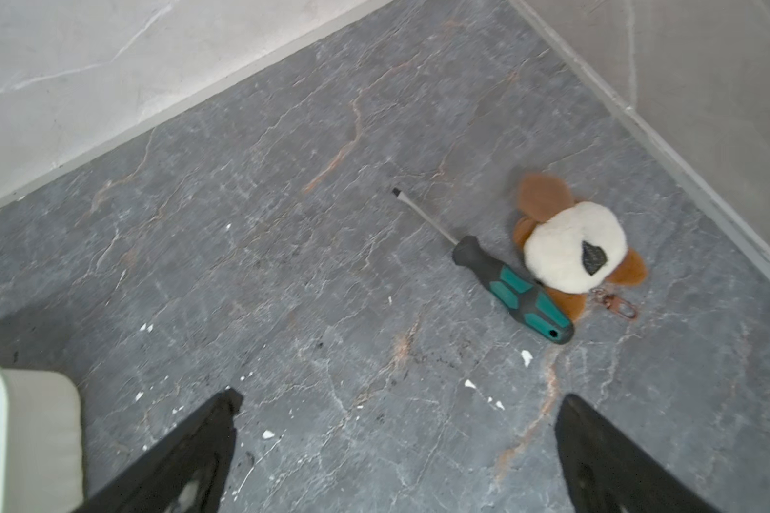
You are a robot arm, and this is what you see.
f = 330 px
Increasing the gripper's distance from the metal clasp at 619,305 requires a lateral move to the left.
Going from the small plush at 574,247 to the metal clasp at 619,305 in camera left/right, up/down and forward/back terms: 45 mm to the right, 44 mm down and 18 mm forward.
